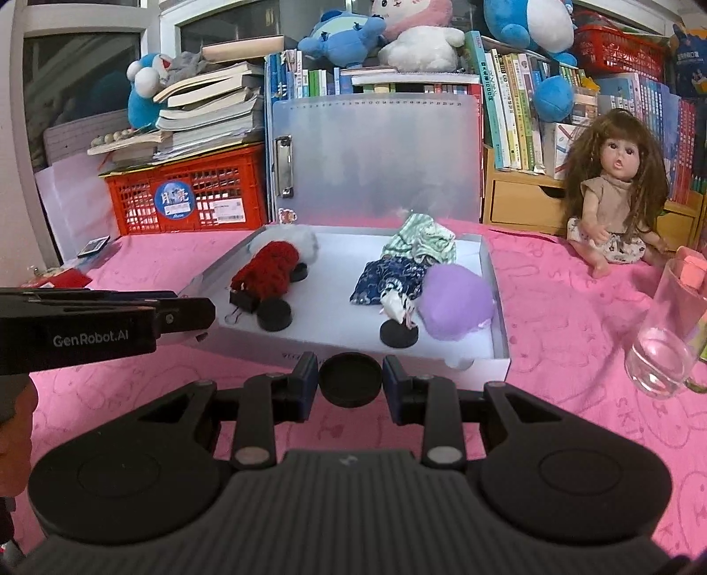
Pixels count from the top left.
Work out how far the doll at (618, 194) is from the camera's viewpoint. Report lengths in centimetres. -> 35.2 centimetres
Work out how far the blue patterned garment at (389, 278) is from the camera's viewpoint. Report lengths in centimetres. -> 31.6 centimetres
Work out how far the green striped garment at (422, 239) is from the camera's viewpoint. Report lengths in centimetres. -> 33.0 centimetres
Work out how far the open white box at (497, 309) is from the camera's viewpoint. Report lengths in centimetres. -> 26.4 centimetres
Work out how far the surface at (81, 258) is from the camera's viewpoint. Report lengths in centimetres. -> 45.6 centimetres
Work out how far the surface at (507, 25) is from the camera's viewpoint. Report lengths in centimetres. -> 37.3 centimetres
